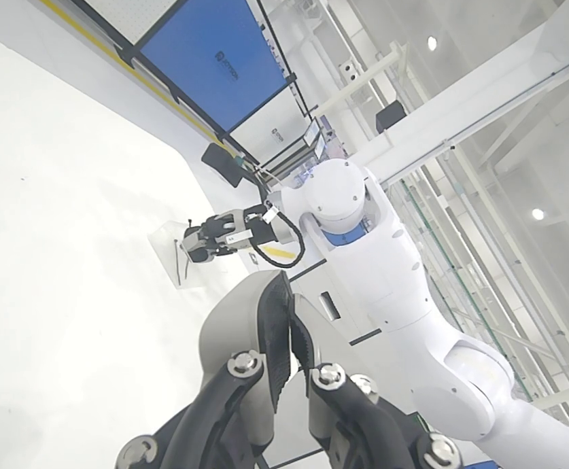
Now find how far point [306, 26] is from point [115, 384]. I need it in meters.
=> Approx. 4.843 meters.
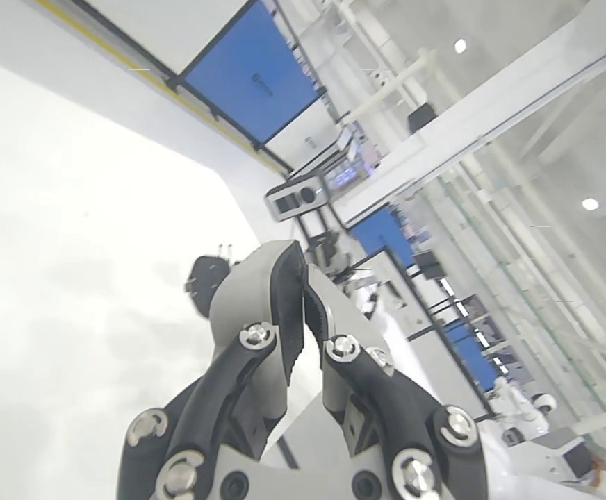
Now find how far point [436, 342] is from point [526, 239]. I need it in meters.
=> Approx. 4.153 meters.
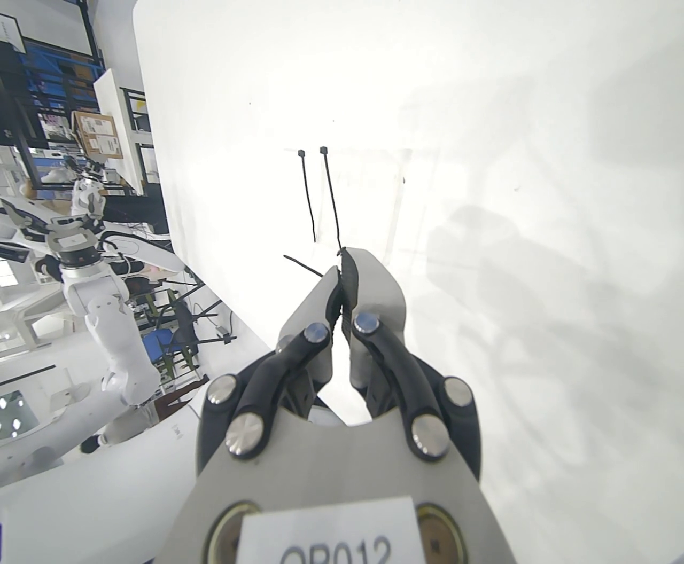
Now find how far point [263, 290] is from point [92, 157]. I need it in meters.
=> Approx. 1.830 meters.
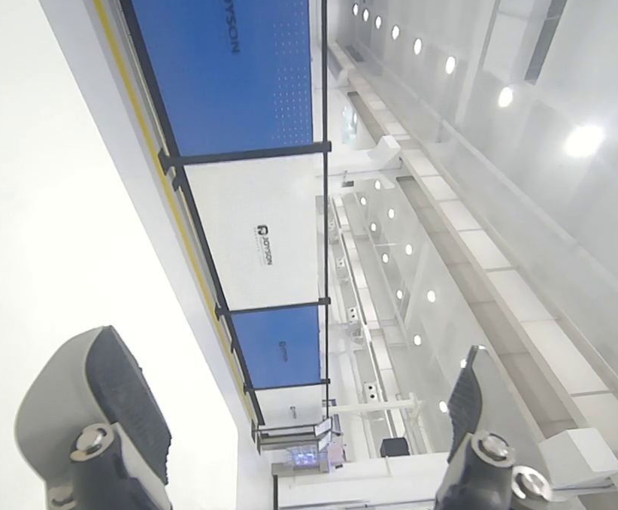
Now find how far point [237, 195] is from point [301, 166]. I need it in meters.
=> Approx. 0.467 meters.
